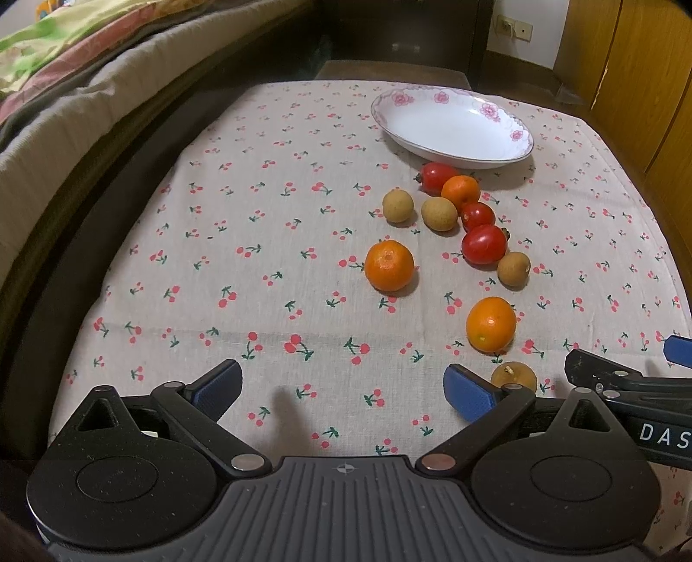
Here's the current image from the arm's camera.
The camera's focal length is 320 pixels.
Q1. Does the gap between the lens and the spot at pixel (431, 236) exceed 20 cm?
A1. yes

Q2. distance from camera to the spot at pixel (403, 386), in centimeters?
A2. 18.8 cm

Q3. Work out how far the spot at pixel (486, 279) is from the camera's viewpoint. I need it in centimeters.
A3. 23.0 cm

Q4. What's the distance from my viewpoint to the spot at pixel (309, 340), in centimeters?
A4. 20.4 cm

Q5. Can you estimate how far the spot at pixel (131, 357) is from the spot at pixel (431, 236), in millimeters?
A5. 248 mm

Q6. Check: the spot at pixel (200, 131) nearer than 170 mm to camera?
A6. no

